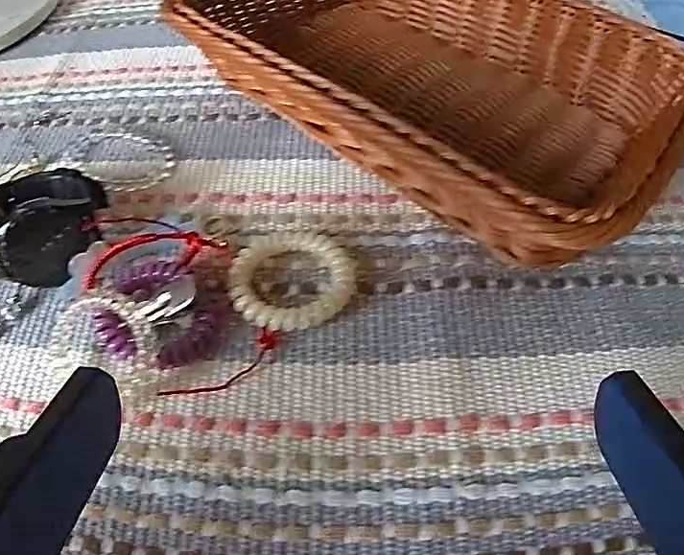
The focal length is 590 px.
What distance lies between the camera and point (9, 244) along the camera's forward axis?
0.238m

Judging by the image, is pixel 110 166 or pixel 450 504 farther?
pixel 110 166

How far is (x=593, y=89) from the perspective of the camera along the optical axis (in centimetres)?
32.5

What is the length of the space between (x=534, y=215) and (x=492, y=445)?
90 millimetres

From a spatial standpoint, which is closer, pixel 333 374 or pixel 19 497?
pixel 19 497

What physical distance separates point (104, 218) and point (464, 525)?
0.229 m

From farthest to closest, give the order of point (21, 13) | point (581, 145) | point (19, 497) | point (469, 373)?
point (21, 13), point (581, 145), point (469, 373), point (19, 497)

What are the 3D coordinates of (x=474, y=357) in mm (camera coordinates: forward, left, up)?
(244, -55, -34)

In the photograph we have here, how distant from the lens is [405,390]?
0.775 feet

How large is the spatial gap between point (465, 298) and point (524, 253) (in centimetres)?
3.4

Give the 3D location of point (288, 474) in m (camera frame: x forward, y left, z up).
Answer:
(0.214, 0.020, -0.075)

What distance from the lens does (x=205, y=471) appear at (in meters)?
0.214

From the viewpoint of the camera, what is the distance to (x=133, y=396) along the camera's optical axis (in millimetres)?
230

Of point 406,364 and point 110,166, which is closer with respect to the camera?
point 406,364

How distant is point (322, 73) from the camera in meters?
0.342

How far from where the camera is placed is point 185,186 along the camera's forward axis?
0.308 metres

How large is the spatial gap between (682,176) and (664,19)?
23.3cm

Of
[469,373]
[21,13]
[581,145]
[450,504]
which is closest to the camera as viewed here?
[450,504]

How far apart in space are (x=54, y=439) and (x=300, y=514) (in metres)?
0.140

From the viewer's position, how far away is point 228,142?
1.083 feet

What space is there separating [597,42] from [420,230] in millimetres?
166

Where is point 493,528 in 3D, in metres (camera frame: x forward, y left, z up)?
(0.198, -0.054, -0.094)

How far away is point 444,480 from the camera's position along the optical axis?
0.692 ft
